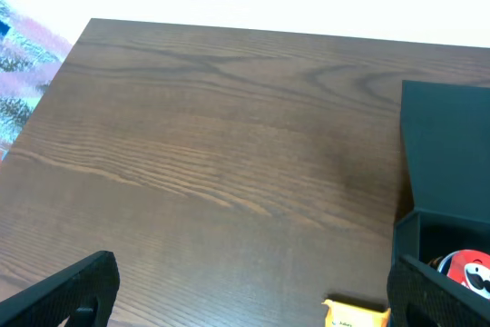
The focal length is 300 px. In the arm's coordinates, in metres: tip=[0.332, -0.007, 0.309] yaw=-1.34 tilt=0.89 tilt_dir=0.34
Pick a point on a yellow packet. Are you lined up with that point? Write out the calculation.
Yellow packet: pixel (346, 314)
Spot straight below the gripper: (281, 291)
Error right in the picture: about 0.075 m
Error up in the picture: about -0.026 m
Picture right, in the arm's axes = (cos(yaw), sin(yaw)) = (cos(-1.34), sin(-1.34)) = (0.229, -0.973)
Picture up, in the arm's axes = (-sin(yaw), cos(yaw)) = (0.973, 0.229)
Move = error right * picture right + error up * picture up = 0.075 * (0.229, -0.973) + (-0.026) * (0.973, 0.229) = (-0.008, -0.079) m
Goal = tip + move = (0.332, -0.007) + (-0.008, -0.079) = (0.324, -0.086) m
Distance to move = sqrt((-0.008)^2 + (-0.079)^2) = 0.079 m
Lined up (within 0.02 m)? 0.079 >= 0.02, so no
